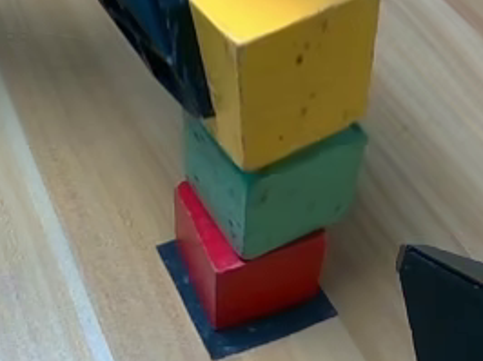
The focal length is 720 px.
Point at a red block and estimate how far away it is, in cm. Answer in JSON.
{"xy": [249, 273], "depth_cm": 23.2}
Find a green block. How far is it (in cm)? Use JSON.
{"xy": [276, 187], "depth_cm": 20.6}
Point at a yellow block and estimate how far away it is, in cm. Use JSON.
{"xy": [280, 48], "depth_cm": 16.9}
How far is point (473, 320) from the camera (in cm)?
10.4
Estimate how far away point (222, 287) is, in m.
0.233
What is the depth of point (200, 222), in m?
0.236
